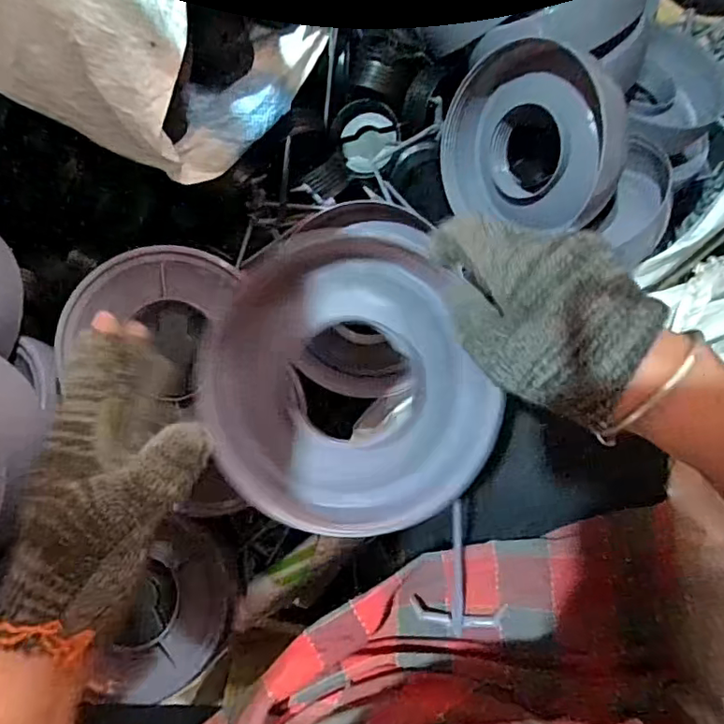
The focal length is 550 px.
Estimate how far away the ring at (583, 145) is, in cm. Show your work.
Opposite edges: (537, 38), (537, 229)
True span ≈ 16.0 cm
Apparent span = 229 - 38 = 191 px
Depth = focal length × true span / apparent span = 550 × 16.0 / 191 = 46.1 cm
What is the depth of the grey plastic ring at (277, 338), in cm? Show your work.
Opposite edges: (195, 396), (505, 396)
True span ≈ 17.8 cm
Apparent span = 505 - 195 = 310 px
Depth = focal length × true span / apparent span = 550 × 17.8 / 310 = 31.6 cm
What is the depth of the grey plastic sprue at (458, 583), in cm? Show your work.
Opposite edges: (452, 503), (496, 631)
True span ≈ 9.3 cm
Apparent span = √((496 - 452)² + (631 - 503)²) = 135 px
Depth = focal length × true span / apparent span = 550 × 9.3 / 135 = 37.9 cm
